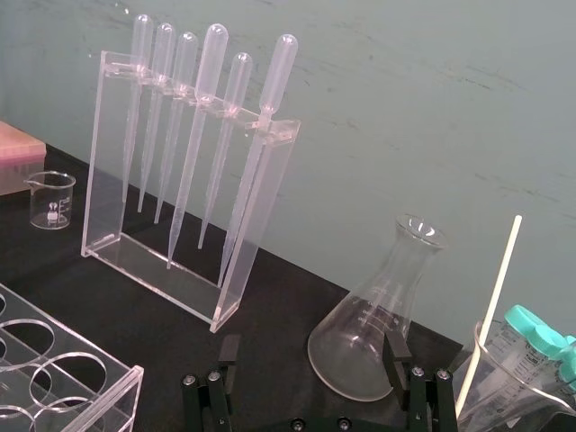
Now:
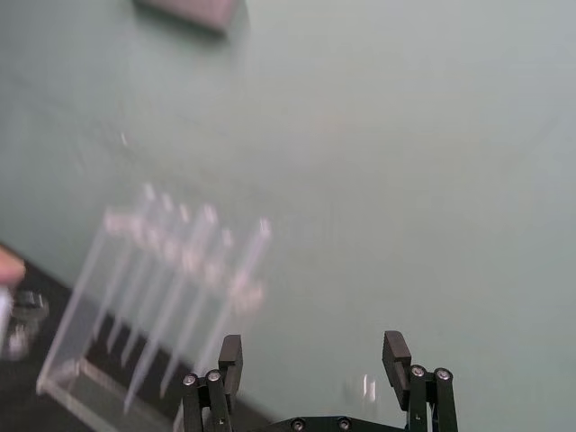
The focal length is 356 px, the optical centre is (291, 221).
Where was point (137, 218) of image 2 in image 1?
[136, 55]
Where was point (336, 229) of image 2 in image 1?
[379, 80]
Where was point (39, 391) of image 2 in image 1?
[85, 261]
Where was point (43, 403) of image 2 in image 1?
[91, 270]
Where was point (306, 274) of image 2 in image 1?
[348, 139]
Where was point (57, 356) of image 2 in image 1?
[92, 226]
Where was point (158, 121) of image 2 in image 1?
out of view
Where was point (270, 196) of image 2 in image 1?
[299, 52]
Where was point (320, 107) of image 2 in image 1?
out of view
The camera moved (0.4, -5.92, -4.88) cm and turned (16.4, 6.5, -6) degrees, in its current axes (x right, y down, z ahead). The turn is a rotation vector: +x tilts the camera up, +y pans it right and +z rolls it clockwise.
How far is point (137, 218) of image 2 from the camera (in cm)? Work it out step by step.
Same point in image 1: (136, 55)
Lens distortion: small
Corrected for the turn = (136, 55) rotated by (-16.4, -6.5, 6) degrees = (115, 146)
Disparity in y = 146 - 218 = -72 px
Pixels from centre = 146 - 221 = -75 px
Depth = (focal length × move down - pixels from centre × move ahead) / disparity = (356 × (-5.92) - (-75) × (-4.88)) / (-72) = (-2107.52 - 366) / (-72) = -2473.52 / (-72) = 34.4 cm
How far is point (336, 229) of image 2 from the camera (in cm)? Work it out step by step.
Same point in image 1: (379, 80)
Lens distortion: small
Corrected for the turn = (379, 80) rotated by (-16.4, -6.5, 6) degrees = (341, 197)
Disparity in y = 197 - 229 = -32 px
Pixels from centre = 197 - 221 = -24 px
Depth = (focal length × move down - pixels from centre × move ahead) / disparity = (356 × (-5.92) - (-24) × (-4.88)) / (-32) = (-2107.52 - 117.12) / (-32) = -2224.64 / (-32) = 69.5 cm
